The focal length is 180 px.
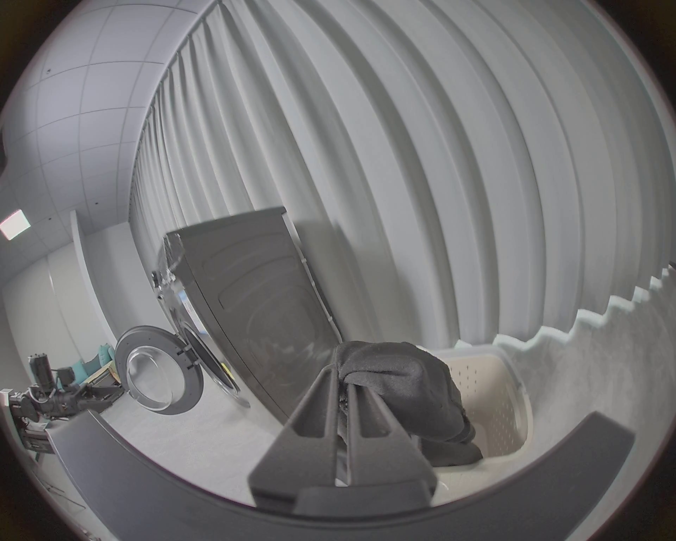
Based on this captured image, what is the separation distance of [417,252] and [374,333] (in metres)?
0.432

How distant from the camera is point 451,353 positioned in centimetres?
36.5

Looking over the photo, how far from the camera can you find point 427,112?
1.386 feet

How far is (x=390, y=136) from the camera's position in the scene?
1.633ft

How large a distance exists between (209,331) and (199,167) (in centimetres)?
118.0

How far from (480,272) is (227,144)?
1391mm

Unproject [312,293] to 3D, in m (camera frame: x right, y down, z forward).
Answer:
(-0.095, 0.089, 0.667)

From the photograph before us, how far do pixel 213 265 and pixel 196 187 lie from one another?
1118mm

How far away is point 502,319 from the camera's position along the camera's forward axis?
58.3cm

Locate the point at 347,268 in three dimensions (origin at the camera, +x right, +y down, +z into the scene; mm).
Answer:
(41, -7, 815)

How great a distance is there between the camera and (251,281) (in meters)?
0.468

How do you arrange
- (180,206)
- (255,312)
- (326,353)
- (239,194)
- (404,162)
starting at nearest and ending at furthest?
(255,312), (404,162), (326,353), (239,194), (180,206)

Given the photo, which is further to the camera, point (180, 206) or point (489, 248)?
point (180, 206)

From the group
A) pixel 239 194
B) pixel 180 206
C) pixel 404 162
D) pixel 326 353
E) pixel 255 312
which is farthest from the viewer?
pixel 180 206

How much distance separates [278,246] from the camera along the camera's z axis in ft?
1.895

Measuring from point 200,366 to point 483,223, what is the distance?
1.270m

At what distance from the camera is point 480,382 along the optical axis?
32.4 cm

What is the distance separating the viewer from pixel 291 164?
0.711 meters

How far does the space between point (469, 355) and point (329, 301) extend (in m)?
0.589

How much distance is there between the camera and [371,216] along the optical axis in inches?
27.18

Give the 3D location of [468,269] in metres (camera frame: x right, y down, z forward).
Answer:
(0.461, -0.001, 0.567)

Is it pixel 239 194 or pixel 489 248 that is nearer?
pixel 489 248

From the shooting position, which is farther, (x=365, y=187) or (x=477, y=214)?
(x=365, y=187)
